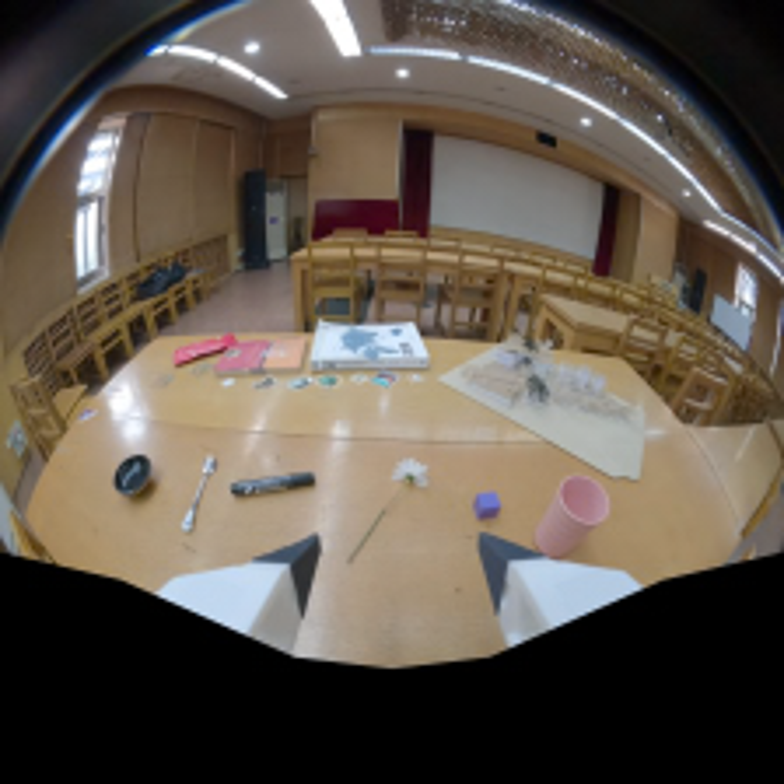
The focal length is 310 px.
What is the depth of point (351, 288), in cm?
225.4
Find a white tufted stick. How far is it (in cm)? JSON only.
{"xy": [407, 477], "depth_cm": 46.2}
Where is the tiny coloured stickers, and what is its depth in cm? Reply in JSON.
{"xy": [334, 379], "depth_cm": 68.7}
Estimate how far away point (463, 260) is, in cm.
214.4
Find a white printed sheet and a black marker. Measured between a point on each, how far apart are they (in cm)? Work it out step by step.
White printed sheet: at (372, 344), depth ~ 77.5 cm
Black marker: at (274, 484), depth ~ 41.9 cm
Offset across the image ~ 29.0 cm
Depth offset = 77.5 - 41.9 = 35.6 cm
Total distance = sqrt(offset across the image**2 + depth offset**2) = sqrt(29.0**2 + 35.6**2) = 45.9 cm
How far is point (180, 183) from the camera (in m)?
2.72
